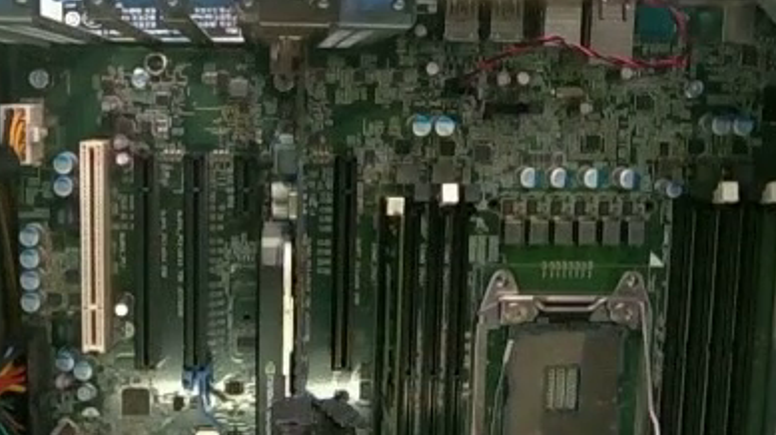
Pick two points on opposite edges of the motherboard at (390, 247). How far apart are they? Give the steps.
Real size ≈ 31.0 cm
Endpoints: (20, 228), (759, 267)
Size in the image = sqrt((759 - 20)^2 + (267 - 228)^2) = 740 px
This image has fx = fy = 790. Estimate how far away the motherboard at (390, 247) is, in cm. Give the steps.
Distance from the camera = focal length * real size / size in the image = 790 * 31.0 / 740 = 33.1 cm
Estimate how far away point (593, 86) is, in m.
0.324
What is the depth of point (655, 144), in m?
0.327
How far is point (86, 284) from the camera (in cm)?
31.6
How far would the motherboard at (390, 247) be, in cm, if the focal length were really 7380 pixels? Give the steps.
Distance from the camera = focal length * real size / size in the image = 7380 * 31.0 / 740 = 309.2 cm
